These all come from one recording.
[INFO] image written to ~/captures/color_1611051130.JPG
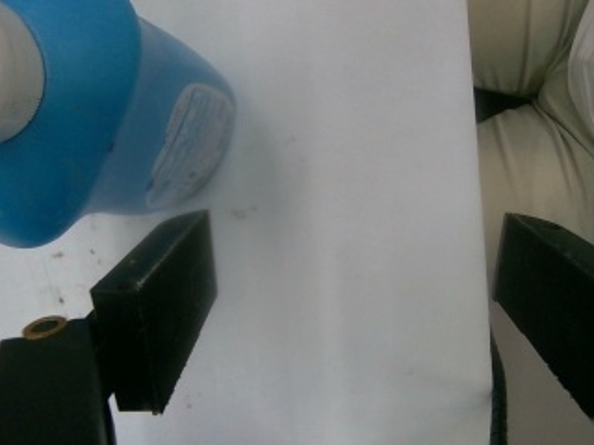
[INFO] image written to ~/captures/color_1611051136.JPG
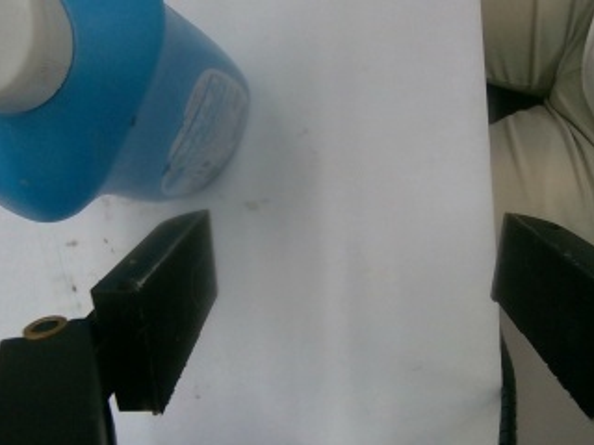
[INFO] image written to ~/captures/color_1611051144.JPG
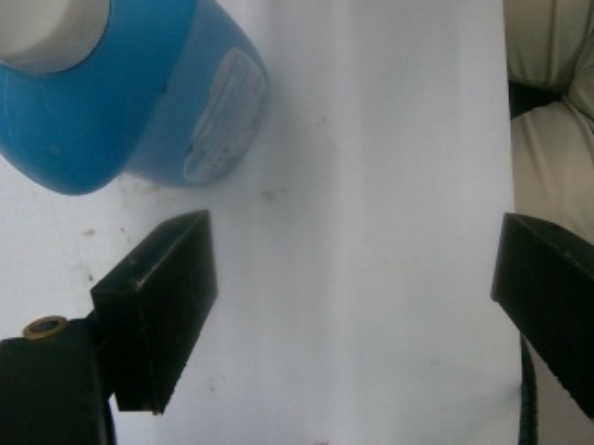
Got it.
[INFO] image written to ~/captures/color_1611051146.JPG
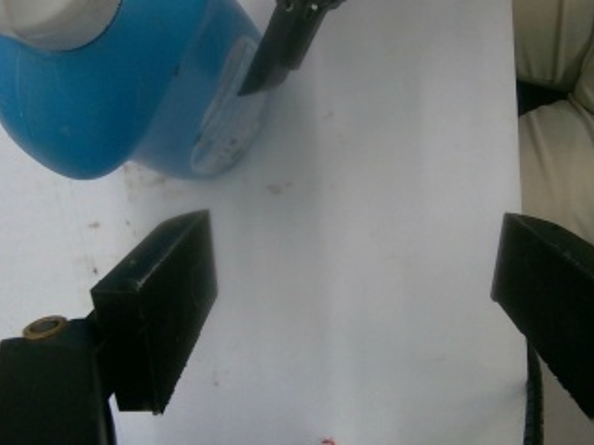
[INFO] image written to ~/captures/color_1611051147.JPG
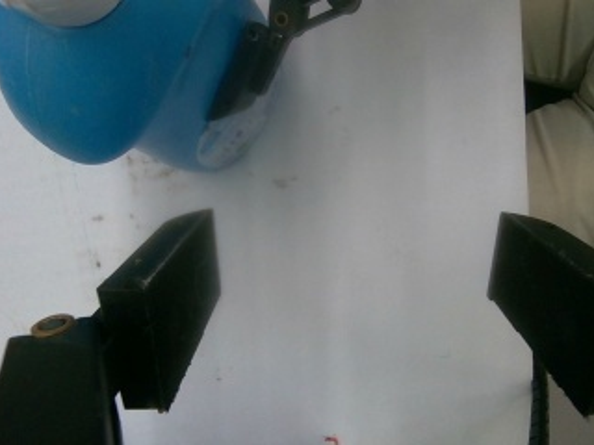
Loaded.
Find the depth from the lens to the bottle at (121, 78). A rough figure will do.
Somewhere near 10 centimeters.
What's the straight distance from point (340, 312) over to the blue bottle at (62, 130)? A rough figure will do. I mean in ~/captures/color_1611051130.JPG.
About 22 centimeters.
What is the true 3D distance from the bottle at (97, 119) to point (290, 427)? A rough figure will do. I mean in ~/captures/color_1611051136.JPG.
About 26 centimeters apart.
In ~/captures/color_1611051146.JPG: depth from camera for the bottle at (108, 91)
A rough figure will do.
10 centimeters from the camera.
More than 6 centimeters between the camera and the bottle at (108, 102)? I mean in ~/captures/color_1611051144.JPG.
yes
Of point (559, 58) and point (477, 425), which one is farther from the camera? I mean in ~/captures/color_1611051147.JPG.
Point (559, 58), by depth.
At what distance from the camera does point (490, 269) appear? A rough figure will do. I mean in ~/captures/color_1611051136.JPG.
It's about 27 centimeters away.
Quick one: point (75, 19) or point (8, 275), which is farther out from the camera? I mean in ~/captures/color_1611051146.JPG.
Point (8, 275) is further away.
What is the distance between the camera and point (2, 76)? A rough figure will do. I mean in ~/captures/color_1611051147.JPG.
About 11 centimeters.
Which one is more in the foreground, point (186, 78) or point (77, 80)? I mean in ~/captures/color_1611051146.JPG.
Point (77, 80) is the nearer one.
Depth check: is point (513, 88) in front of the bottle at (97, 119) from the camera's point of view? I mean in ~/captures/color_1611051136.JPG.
no
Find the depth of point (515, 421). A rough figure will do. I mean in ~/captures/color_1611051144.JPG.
I'd estimate 28 centimeters.
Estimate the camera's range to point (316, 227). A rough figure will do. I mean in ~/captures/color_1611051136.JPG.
27 centimeters, roughly.
